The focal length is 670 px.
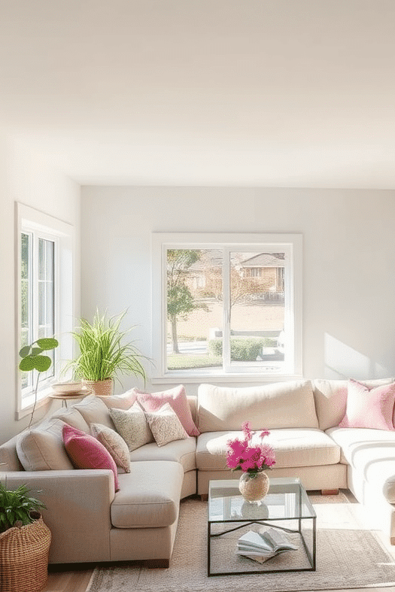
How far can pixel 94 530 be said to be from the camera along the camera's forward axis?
3794 mm

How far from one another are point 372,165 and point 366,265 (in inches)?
56.8

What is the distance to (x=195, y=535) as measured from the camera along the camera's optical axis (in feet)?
14.4

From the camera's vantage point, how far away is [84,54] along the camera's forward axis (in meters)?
3.07

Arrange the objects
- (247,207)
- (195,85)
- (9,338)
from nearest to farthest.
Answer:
(195,85) < (9,338) < (247,207)

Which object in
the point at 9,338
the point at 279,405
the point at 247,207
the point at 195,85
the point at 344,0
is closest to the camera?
the point at 344,0

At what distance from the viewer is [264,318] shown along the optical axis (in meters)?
6.79

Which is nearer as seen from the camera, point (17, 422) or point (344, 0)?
point (344, 0)

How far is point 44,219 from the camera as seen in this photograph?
5382 millimetres

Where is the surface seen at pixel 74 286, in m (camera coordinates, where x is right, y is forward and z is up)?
(-1.15, 6.45, 0.09)

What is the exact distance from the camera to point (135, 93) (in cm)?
364

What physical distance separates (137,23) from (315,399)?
390 cm

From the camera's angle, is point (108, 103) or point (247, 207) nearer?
point (108, 103)

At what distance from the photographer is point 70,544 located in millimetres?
3794

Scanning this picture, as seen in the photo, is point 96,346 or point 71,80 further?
point 96,346

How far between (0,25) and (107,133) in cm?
180

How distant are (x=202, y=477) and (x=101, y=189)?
3057 millimetres

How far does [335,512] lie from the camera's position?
186 inches

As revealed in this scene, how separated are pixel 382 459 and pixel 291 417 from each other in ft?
4.11

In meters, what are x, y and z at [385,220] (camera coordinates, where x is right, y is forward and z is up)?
(1.92, 6.76, 0.77)

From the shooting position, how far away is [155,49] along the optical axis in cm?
297

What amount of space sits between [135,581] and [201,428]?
2114mm

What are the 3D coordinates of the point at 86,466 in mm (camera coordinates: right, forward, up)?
(-653, 3988, -1010)
